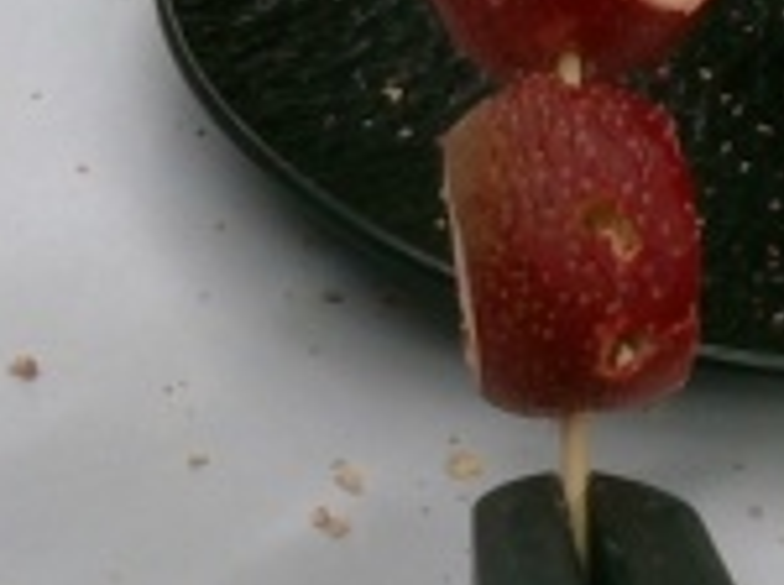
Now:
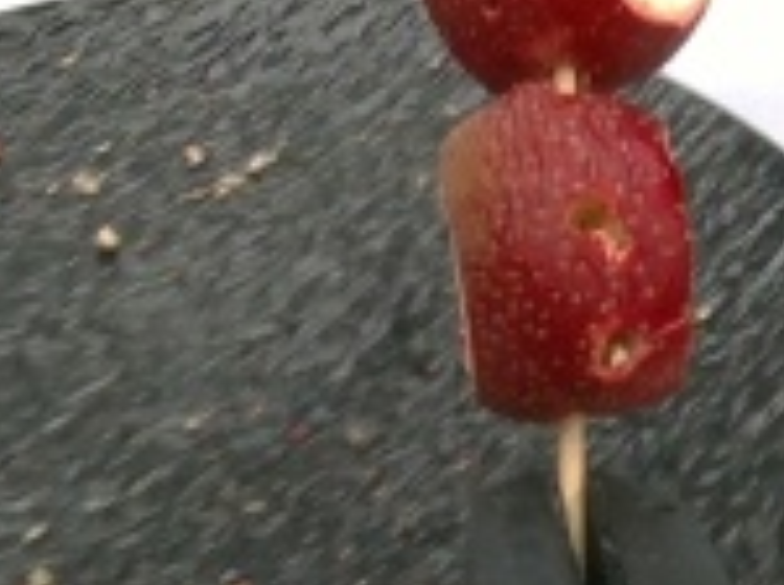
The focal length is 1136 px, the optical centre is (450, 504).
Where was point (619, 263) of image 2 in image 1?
moved
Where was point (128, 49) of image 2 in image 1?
out of view
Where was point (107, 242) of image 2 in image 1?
out of view
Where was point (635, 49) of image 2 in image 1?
on the gripper
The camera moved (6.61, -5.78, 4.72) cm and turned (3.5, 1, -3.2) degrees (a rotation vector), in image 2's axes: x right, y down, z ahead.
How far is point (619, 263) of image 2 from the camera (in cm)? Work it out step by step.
Match in image 1: it moved, so can't triangulate
Depth by eye ≈ 8.9 cm
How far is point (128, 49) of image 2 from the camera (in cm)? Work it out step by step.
Match in image 1: out of view, so can't triangulate
Depth by eye ≈ 22.3 cm
